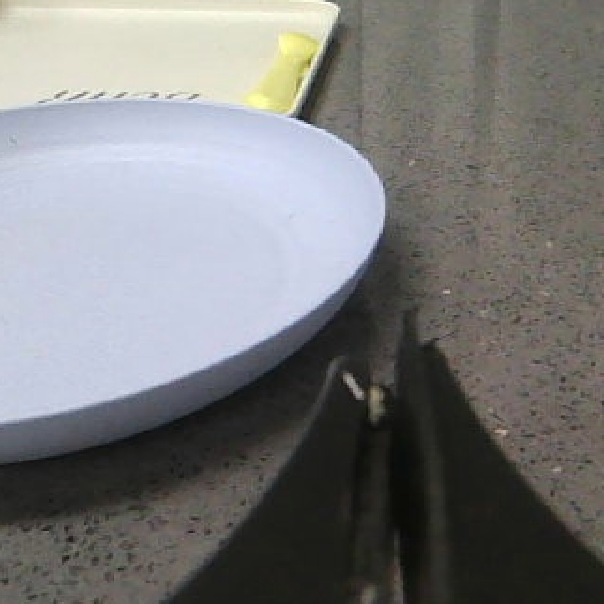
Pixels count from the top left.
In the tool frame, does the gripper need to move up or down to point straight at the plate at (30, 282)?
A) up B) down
B) down
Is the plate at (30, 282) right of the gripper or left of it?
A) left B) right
A) left
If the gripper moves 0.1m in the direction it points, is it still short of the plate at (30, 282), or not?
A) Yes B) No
A) Yes
